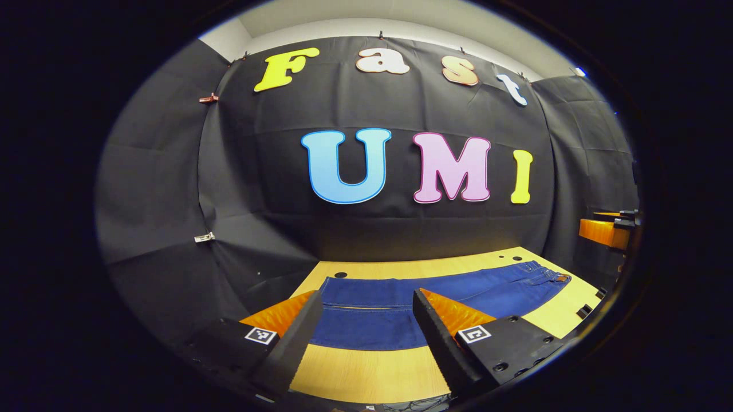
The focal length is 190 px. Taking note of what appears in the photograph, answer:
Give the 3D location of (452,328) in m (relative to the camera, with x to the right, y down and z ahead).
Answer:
(0.051, 0.080, 0.078)

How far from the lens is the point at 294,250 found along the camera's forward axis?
2.652ft

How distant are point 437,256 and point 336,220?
500 millimetres

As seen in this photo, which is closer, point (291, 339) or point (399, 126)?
point (291, 339)

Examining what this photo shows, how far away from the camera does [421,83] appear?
1.803ft

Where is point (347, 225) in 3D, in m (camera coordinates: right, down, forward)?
(-0.074, 0.074, 0.745)

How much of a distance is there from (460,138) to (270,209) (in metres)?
0.866

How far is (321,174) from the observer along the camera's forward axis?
66.7 cm

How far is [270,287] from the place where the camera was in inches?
27.40

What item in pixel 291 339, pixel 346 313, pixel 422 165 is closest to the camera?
pixel 291 339

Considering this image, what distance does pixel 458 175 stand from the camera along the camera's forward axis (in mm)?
658

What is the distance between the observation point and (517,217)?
2.366 feet

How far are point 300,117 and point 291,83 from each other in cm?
20.8

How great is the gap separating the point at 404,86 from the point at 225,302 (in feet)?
3.985

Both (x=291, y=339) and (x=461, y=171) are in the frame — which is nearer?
(x=291, y=339)

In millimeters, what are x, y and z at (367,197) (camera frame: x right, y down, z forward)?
(7, -53, 692)

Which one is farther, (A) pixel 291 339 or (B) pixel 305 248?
(B) pixel 305 248

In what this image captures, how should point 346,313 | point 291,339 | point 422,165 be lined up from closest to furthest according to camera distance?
point 291,339, point 346,313, point 422,165

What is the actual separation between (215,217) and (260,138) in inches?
17.16

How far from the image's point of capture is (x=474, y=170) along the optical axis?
2.132 feet

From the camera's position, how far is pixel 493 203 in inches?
27.61

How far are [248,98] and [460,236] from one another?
4.017ft

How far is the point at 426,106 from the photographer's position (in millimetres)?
581
